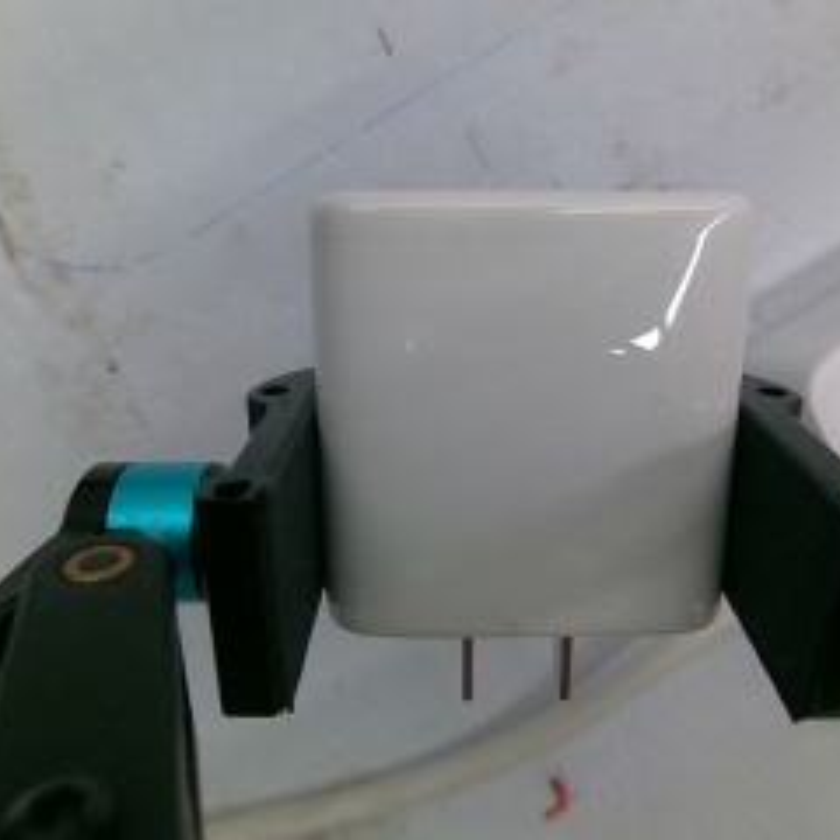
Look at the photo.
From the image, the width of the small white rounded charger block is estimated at 5.1 cm.
